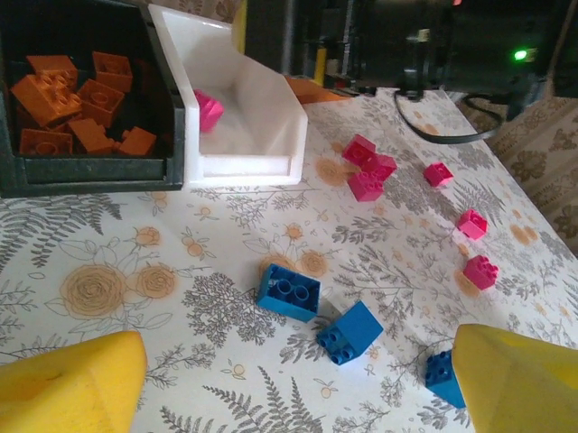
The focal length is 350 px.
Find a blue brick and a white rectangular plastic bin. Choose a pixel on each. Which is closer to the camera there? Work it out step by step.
Blue brick: at (352, 334), depth ≈ 28.0 cm
White rectangular plastic bin: at (256, 144), depth ≈ 40.1 cm
Depths: 28.0 < 40.1
Closer to the camera: blue brick
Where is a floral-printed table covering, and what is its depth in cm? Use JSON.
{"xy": [163, 265], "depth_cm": 27.5}
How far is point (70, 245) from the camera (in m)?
0.252
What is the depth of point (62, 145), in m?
0.268
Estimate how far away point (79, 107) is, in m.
0.280
